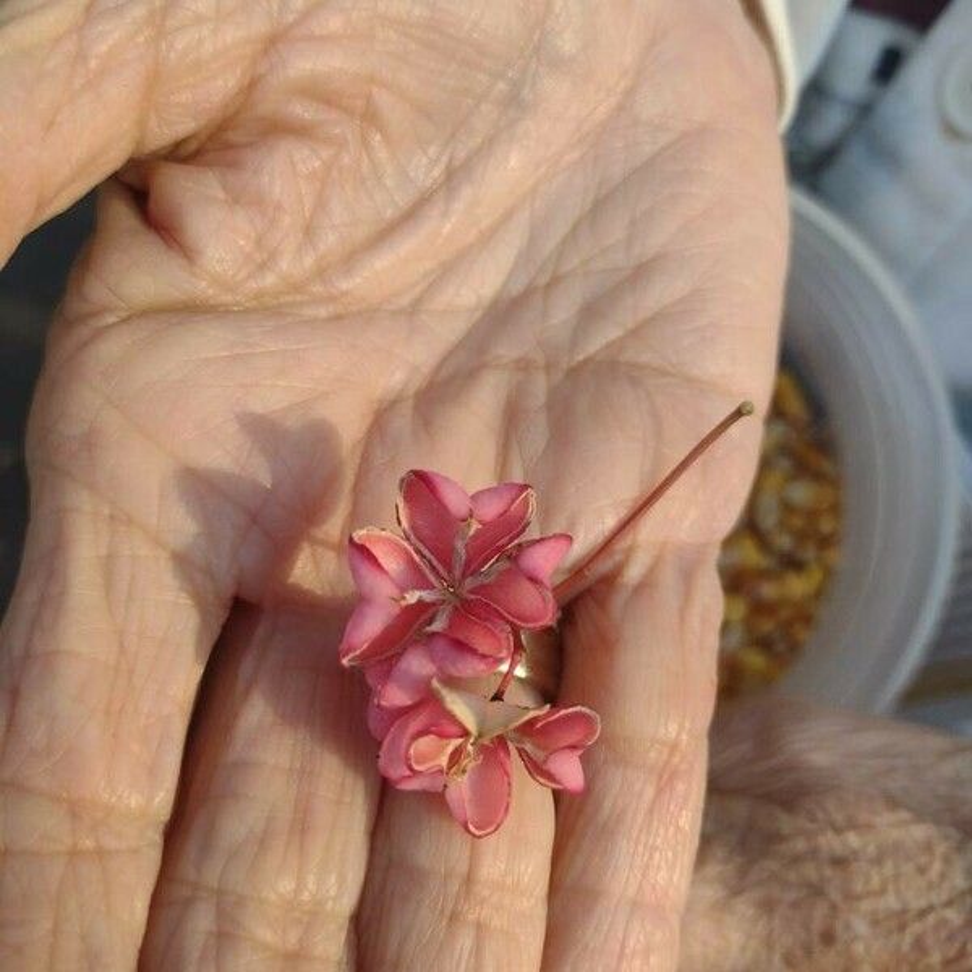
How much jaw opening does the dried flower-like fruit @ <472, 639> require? 2.8 centimeters
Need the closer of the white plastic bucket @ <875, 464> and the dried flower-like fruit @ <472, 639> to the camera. The dried flower-like fruit
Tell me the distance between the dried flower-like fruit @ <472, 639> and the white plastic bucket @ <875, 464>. 14.2 centimeters
